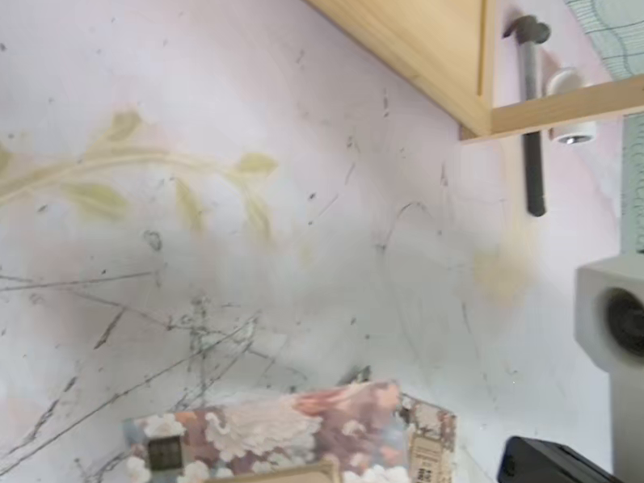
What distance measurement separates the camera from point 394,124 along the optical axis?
36.5 cm

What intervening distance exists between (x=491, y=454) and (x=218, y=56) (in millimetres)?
354

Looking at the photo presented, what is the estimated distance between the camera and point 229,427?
0.467 feet

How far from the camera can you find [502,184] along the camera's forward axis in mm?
491

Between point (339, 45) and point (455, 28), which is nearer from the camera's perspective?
point (339, 45)

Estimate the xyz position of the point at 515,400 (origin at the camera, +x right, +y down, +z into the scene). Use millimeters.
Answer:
(155, 123, 486)

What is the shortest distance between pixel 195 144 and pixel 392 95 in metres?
0.169

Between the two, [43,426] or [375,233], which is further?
[375,233]

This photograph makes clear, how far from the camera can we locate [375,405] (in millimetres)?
159

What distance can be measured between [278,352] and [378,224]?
0.363 feet

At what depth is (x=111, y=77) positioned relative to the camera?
0.205m

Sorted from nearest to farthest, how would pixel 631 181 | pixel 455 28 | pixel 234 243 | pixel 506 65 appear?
pixel 234 243
pixel 455 28
pixel 506 65
pixel 631 181

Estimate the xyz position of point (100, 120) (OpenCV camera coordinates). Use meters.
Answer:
(-0.087, -0.044, 0.201)

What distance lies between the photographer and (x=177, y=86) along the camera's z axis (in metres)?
0.230

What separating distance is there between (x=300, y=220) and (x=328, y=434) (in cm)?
15.0

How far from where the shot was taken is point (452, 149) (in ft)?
1.392

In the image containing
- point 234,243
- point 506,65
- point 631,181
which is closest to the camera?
point 234,243

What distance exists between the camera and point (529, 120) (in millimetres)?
403

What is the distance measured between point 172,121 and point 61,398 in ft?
0.376

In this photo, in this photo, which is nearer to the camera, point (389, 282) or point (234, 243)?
point (234, 243)

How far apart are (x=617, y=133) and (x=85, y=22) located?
0.744 m

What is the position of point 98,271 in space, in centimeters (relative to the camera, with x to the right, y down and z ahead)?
(-8.6, 1.1, 19.8)

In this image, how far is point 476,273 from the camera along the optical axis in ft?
1.462
